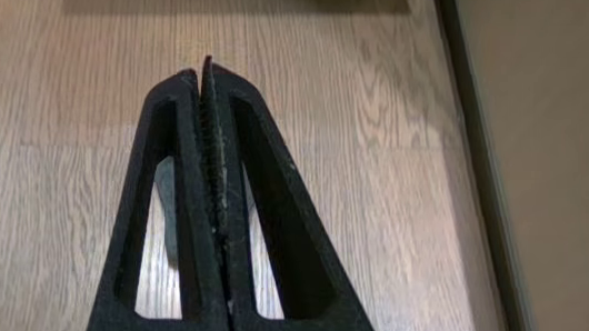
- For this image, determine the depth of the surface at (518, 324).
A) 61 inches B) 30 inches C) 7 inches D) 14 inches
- B)
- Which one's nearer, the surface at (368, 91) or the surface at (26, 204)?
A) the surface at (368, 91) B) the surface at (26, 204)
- B)
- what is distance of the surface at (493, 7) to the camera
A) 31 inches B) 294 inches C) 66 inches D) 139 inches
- A)
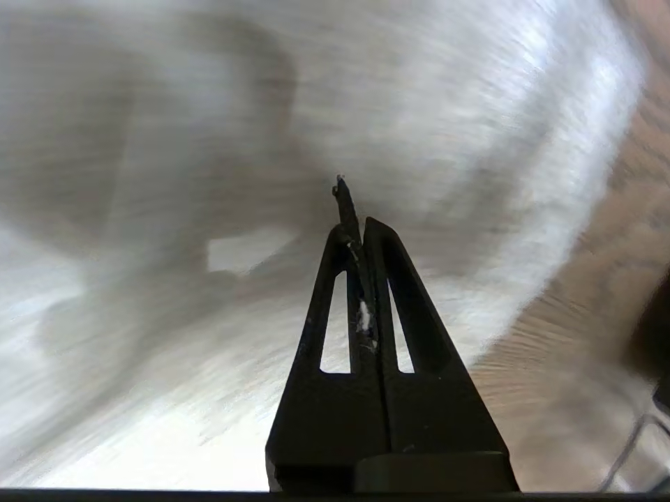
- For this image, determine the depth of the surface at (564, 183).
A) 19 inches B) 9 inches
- B)
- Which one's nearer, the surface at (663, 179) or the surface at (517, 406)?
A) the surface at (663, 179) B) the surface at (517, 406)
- A)
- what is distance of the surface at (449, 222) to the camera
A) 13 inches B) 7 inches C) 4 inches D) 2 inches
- B)
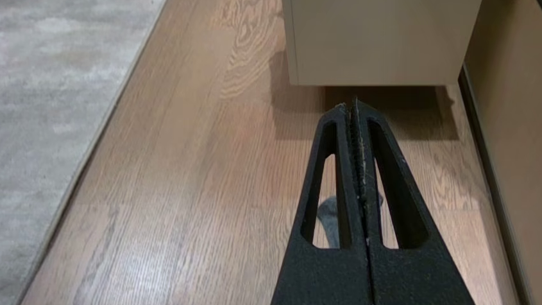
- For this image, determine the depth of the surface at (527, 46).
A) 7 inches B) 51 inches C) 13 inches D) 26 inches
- D)
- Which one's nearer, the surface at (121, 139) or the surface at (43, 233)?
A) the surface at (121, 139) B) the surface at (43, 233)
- B)
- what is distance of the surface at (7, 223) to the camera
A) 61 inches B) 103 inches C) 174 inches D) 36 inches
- D)
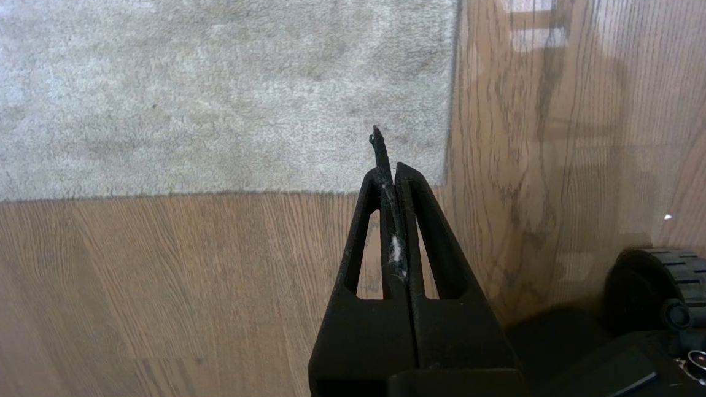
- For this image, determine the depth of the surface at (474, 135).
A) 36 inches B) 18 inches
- B)
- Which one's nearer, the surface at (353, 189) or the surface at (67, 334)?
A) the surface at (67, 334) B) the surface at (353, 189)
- B)
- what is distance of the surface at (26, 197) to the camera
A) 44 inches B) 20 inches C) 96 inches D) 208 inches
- B)
